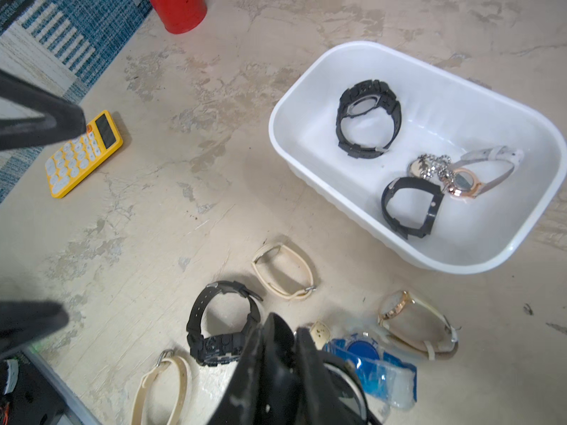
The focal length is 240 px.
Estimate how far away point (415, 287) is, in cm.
24.3
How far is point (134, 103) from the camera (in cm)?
42.8
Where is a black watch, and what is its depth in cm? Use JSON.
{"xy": [406, 182], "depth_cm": 25.6}
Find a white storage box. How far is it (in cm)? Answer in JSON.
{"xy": [458, 118], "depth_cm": 25.7}
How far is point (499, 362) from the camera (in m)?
0.211
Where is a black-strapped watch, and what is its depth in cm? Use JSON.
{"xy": [214, 350], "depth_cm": 21.2}
